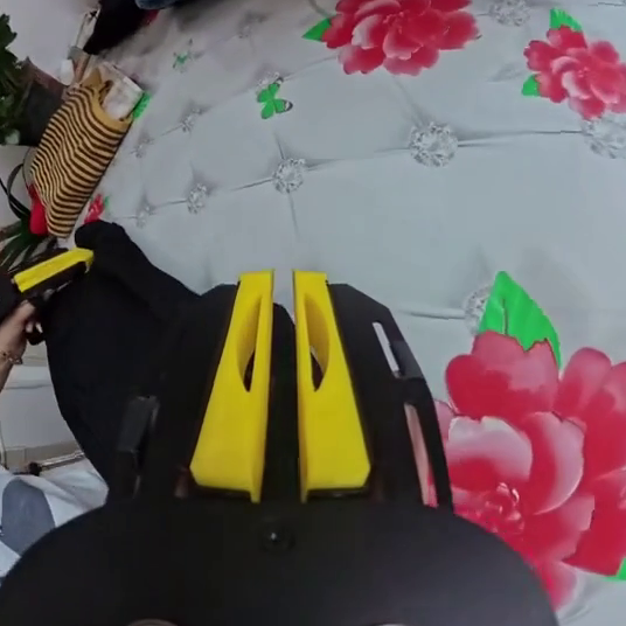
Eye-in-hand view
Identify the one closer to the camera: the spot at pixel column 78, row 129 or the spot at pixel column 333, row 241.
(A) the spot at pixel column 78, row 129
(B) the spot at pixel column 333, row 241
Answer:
B
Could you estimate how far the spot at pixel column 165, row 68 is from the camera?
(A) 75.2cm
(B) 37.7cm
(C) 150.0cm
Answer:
B
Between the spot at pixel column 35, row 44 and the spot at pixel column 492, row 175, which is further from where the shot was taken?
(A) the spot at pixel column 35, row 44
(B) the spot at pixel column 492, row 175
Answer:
A
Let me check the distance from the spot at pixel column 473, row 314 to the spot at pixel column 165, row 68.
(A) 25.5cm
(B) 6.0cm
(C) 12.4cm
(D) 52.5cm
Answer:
D
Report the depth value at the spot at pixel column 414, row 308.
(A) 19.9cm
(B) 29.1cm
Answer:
A
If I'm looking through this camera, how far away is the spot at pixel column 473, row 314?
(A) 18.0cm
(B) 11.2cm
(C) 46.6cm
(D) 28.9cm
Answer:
A
